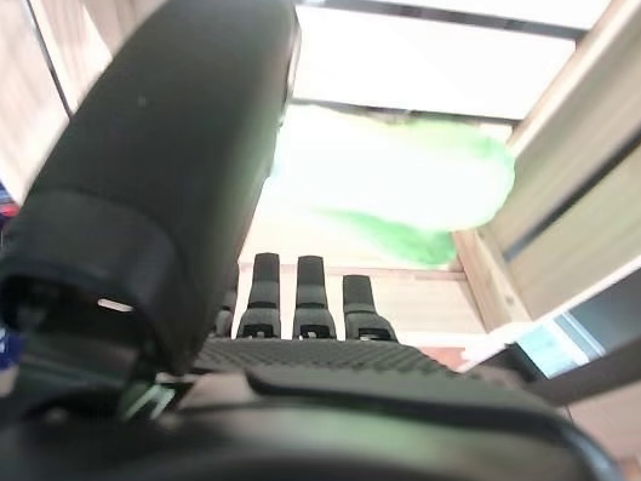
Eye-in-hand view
* **measured depth of pixel (433, 326):** 35.6cm
* **pixel (464, 326) distance from lens:** 35.9cm
* **pixel (486, 332) range from camera:** 35.5cm
* **pixel (504, 264) depth estimate:** 34.6cm
* **depth to pixel (465, 324):** 36.0cm
* **pixel (479, 110) depth (from camera):** 29.5cm
* **camera depth of pixel (462, 143):** 30.9cm
